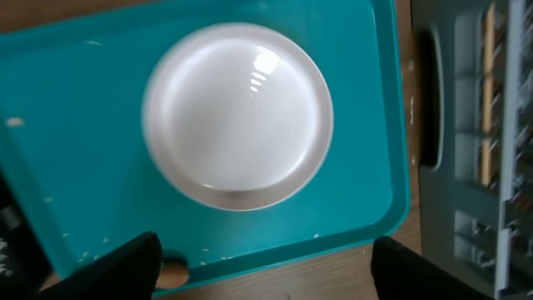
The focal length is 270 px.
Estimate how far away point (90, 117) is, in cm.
27.3
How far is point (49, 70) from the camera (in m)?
0.258
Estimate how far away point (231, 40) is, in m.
0.259
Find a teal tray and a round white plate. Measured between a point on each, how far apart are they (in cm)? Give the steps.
Teal tray: at (95, 195), depth ≈ 29.5 cm
Round white plate: at (237, 109), depth ≈ 28.2 cm
Difference across the image ≈ 18.3 cm
Depth difference = 29.5 - 28.2 = 1.3 cm
Total distance = √(difference across the image² + depth difference²) = √(18.3² + 1.3²) = 18.3 cm
